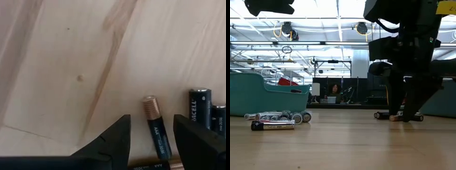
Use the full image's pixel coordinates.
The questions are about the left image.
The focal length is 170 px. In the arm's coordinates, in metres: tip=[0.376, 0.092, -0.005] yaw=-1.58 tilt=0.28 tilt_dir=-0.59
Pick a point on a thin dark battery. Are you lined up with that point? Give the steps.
Thin dark battery: at (157, 129)
Spot straight below the gripper: (152, 121)
Offset right in the image ≈ 0.002 m
Offset up in the image ≈ -0.005 m
Image right, in the arm's axes = (cos(yaw), sin(yaw)) = (cos(-1.58), sin(-1.58)) = (-0.009, -1.000)
Image up, in the arm's axes = (-sin(yaw), cos(yaw)) = (1.000, -0.009)
Move = offset right · image right + offset up · image up = 0.002 · (-0.009, -1.000) + (-0.005) · (1.000, -0.009) = (-0.005, -0.002) m
New position = tip + move = (0.376, 0.092) + (-0.005, -0.002) = (0.371, 0.090) m
Distance to move = √((-0.005)² + (-0.002)²) = 0.005 m
Lined up (within 0.02 m)? 0.005 < 0.02, so yes
